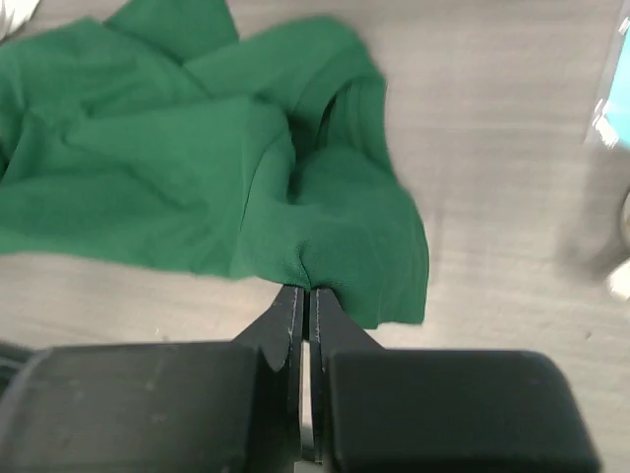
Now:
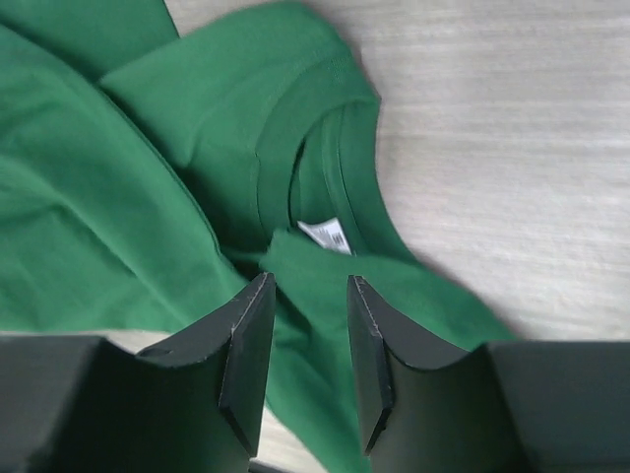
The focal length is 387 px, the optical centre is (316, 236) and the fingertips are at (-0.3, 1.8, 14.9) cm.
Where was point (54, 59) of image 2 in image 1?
[152, 49]
